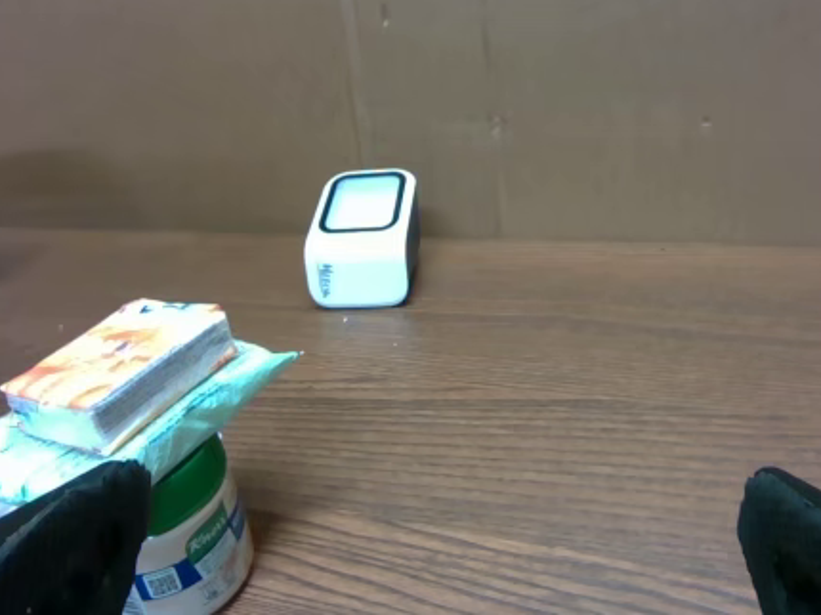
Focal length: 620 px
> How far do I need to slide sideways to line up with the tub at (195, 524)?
Maybe 108 mm to the left.
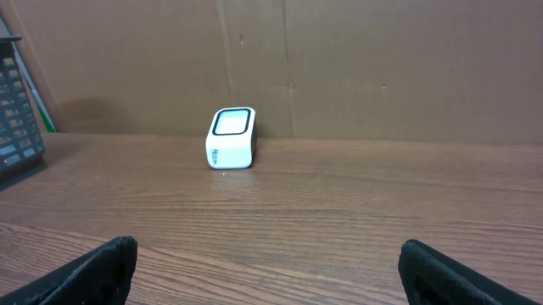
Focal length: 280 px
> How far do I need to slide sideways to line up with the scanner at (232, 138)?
Maybe 72 mm to the left.
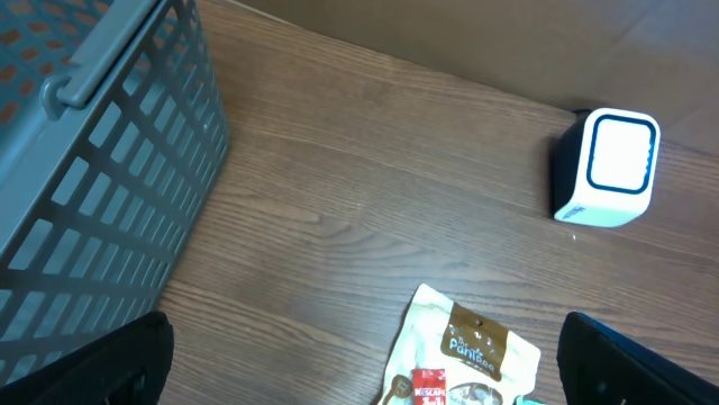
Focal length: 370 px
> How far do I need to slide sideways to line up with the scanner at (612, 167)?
Maybe 284 mm to the right.
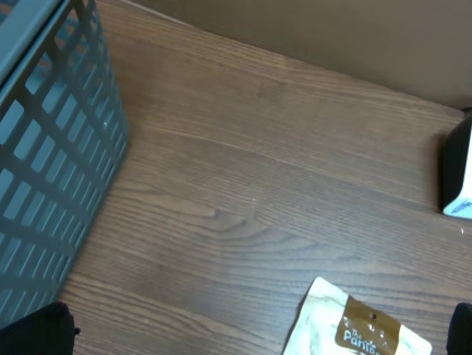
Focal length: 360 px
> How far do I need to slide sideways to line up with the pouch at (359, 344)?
Maybe 112 mm to the right.
